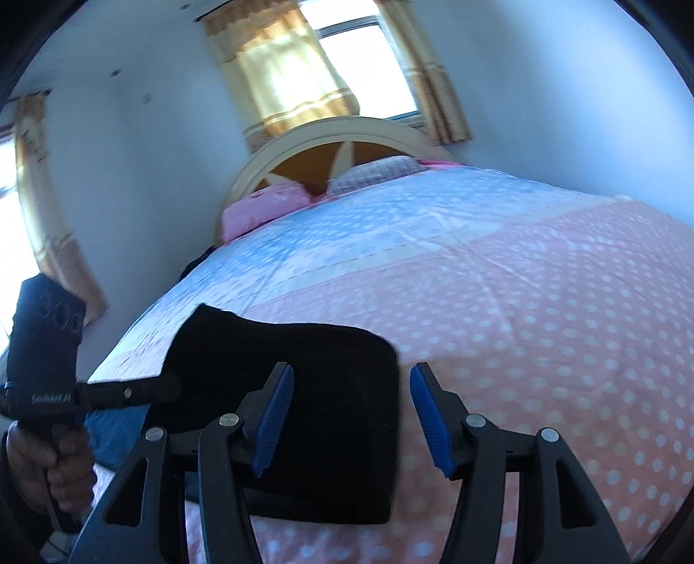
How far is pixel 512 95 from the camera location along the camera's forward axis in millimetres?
1180

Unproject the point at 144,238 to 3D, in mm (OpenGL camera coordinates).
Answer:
(-1686, 482, -1669)

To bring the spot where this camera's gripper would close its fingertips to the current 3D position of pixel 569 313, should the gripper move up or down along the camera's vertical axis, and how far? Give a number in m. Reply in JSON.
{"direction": "up", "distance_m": 0.023}

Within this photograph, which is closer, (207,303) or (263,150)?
(207,303)

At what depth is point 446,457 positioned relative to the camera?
6.5 cm

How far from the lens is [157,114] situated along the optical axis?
142.7cm

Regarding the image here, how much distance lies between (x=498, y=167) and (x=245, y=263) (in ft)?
6.008

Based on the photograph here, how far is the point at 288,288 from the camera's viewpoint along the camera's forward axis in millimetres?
499

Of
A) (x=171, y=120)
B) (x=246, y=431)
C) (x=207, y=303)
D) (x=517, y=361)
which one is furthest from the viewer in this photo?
(x=171, y=120)

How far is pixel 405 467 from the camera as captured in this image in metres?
0.142

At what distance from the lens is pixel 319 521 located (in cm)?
12.5

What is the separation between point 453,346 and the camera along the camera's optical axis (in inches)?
8.49

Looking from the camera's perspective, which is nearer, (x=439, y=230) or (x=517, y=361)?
(x=517, y=361)

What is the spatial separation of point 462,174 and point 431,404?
45.07 inches

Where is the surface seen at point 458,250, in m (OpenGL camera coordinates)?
(0.166, 0.072, -0.382)

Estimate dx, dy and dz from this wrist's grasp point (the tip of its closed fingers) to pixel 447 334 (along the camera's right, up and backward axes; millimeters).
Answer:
(88, 3, -102)

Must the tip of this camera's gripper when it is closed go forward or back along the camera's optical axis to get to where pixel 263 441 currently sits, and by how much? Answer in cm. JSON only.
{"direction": "back", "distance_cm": 5.9}

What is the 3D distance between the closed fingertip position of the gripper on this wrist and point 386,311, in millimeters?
186

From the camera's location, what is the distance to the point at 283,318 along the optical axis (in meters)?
0.397

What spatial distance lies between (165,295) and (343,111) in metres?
1.601

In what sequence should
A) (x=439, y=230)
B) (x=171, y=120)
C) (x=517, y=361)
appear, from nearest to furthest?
(x=517, y=361) → (x=439, y=230) → (x=171, y=120)

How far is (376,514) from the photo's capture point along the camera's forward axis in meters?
0.115

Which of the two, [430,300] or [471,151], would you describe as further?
[471,151]

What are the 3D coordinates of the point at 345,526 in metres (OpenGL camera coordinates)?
(-0.003, -0.139, -0.119)

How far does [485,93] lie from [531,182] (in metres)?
1.373

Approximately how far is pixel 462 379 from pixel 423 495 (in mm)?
91

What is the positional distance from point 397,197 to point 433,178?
1.029ft
